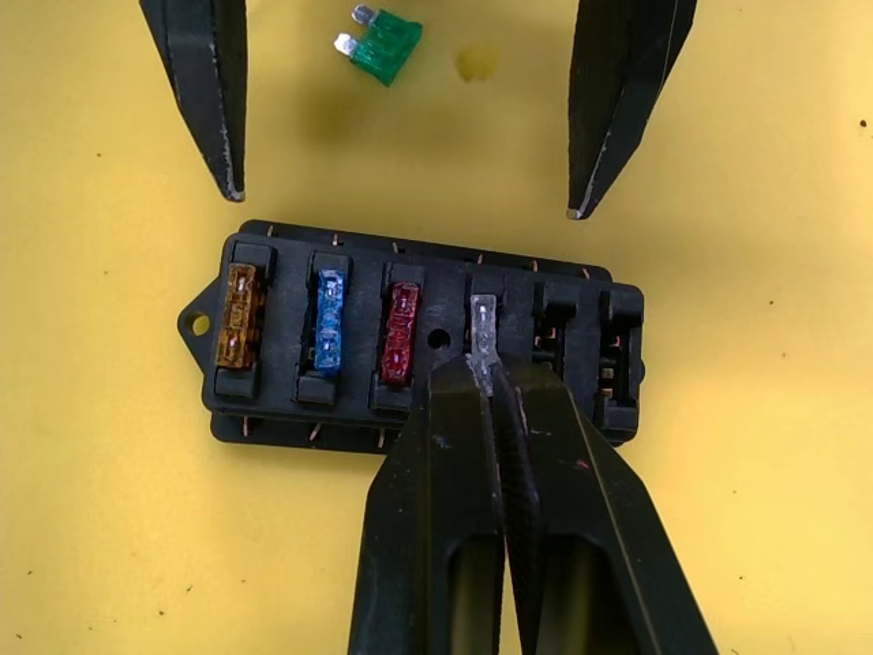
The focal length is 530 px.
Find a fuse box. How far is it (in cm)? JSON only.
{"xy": [411, 343], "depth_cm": 10.2}
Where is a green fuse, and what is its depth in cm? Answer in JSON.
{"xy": [379, 45], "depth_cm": 13.8}
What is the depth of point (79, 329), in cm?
11.9
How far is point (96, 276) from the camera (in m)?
0.121
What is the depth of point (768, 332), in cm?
14.8
